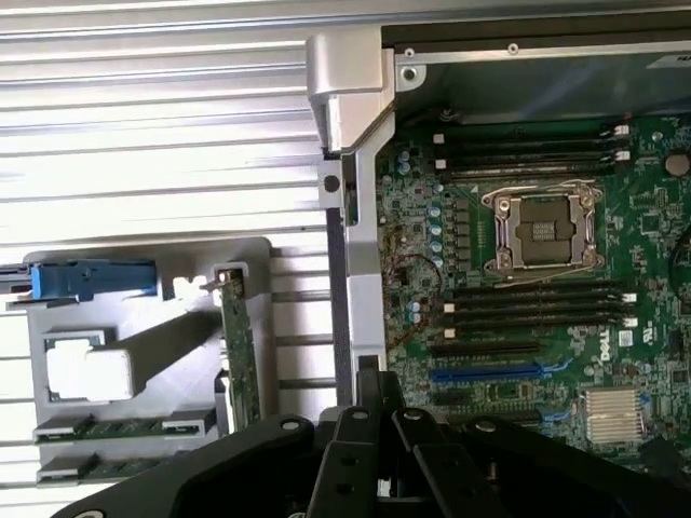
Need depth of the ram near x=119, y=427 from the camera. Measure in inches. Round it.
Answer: About 14 inches.
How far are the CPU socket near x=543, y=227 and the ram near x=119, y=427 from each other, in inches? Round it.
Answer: About 16 inches.
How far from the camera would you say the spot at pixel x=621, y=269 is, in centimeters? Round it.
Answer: About 36 centimeters.
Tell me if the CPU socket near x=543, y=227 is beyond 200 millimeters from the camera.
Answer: Yes.
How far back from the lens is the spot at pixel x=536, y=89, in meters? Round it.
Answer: About 0.28 meters.
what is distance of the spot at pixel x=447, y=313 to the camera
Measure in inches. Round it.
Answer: About 14 inches.
